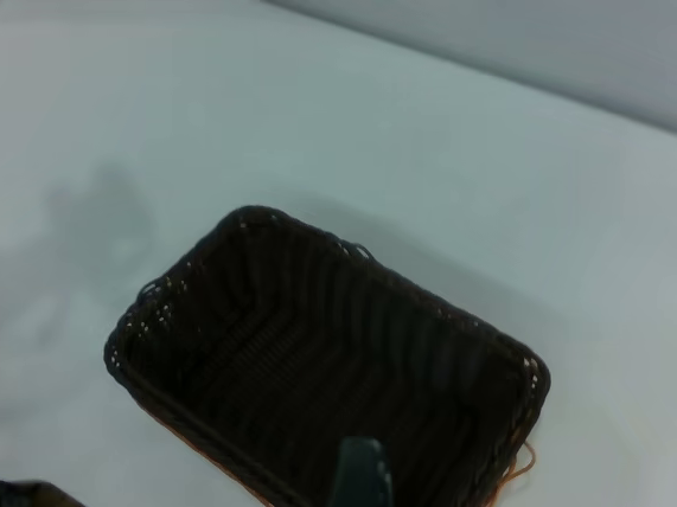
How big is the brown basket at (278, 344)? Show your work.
True size ≈ 31.5 cm
Opposite edges: (154, 281), (495, 488)
Size in pixels = √((495 − 154)² + (488 − 281)²) = 399 px
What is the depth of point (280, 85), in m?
0.811
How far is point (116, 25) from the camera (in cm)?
89.8
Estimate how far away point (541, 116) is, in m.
0.730
